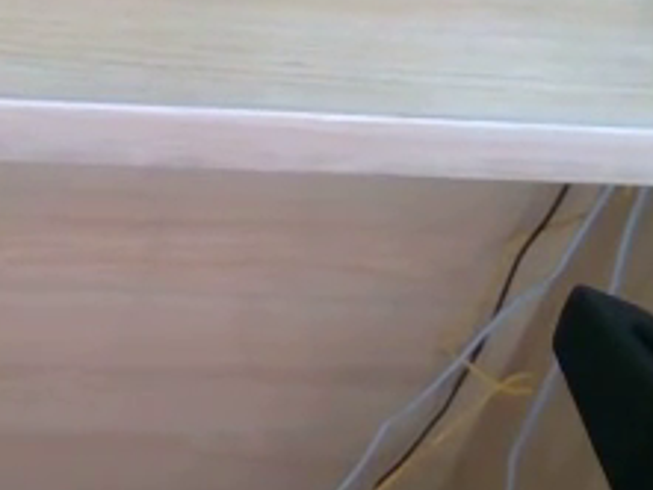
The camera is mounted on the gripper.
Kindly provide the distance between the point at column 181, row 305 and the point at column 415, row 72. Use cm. About 66.6 centimetres.
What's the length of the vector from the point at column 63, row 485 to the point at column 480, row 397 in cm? About 47.8 centimetres.
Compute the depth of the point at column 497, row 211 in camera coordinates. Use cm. About 94.9 centimetres.
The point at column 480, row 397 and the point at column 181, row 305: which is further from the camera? The point at column 480, row 397.
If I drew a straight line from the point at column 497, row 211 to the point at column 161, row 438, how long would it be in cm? About 42.7 centimetres.
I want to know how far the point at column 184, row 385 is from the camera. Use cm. About 101.1 centimetres.
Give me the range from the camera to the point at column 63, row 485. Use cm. About 107.8 centimetres.
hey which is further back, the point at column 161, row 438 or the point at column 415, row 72 The point at column 161, row 438.
